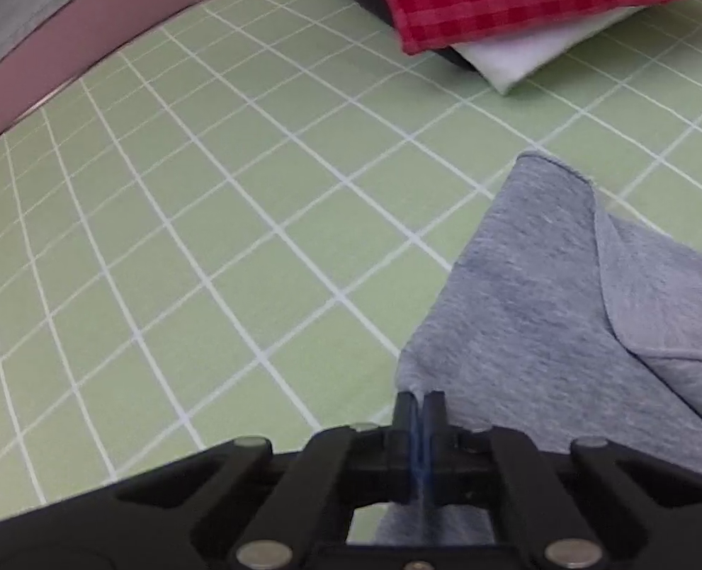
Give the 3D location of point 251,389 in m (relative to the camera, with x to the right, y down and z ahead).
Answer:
(-0.036, 0.037, 0.186)

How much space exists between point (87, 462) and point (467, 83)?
25.0 centimetres

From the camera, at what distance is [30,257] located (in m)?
0.25

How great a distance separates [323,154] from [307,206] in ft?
0.11

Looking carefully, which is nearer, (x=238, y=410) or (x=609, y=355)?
(x=609, y=355)

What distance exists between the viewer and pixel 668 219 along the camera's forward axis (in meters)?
0.19

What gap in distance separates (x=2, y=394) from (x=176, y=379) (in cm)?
10.1

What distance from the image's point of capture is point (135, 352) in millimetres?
204

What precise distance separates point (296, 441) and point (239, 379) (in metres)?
0.03

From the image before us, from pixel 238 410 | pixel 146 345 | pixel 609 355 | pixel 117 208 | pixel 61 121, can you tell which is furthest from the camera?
pixel 61 121

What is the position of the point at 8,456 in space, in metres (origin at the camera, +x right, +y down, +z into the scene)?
(-0.154, 0.075, 0.189)

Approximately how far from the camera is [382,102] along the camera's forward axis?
0.26 m

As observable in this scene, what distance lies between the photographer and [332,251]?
0.21 metres

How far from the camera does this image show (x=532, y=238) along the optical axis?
18.9 centimetres

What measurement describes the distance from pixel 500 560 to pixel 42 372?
22.1 centimetres

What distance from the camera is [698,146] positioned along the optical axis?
0.21 m

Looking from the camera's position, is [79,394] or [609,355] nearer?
[609,355]

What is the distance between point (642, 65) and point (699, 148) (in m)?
0.07

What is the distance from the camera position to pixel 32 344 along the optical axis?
0.716ft

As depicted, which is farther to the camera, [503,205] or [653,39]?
[653,39]

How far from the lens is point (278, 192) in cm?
23.7

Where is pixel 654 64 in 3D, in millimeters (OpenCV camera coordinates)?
(169, -127, 245)

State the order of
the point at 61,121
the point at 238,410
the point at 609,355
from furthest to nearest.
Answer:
the point at 61,121
the point at 238,410
the point at 609,355
